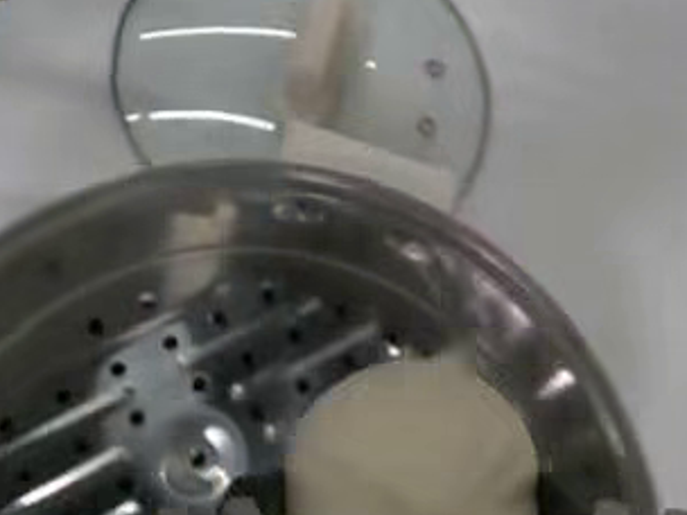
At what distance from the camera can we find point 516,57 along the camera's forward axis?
612mm

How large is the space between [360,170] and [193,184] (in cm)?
7.4

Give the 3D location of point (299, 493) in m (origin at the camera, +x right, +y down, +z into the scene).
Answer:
(-0.013, 0.070, 0.214)

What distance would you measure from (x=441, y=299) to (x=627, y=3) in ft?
1.504

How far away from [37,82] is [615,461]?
45.5 cm

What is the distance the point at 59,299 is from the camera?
319 millimetres

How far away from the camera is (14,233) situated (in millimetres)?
262

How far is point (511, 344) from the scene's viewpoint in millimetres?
306

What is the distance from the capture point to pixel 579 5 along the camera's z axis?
0.645m

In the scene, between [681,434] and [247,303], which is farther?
[681,434]

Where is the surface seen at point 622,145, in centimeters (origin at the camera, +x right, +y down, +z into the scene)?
(22.7, -9.0, 59.8)

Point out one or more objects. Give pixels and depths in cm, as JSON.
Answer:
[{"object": "bun", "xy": [410, 455], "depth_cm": 21.4}]

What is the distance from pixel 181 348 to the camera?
33.2 centimetres

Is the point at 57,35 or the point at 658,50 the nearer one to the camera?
the point at 57,35

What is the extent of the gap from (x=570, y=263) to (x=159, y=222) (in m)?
0.346

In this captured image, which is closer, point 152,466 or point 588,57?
point 152,466

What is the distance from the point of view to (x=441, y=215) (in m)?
0.294

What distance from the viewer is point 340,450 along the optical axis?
0.715 feet
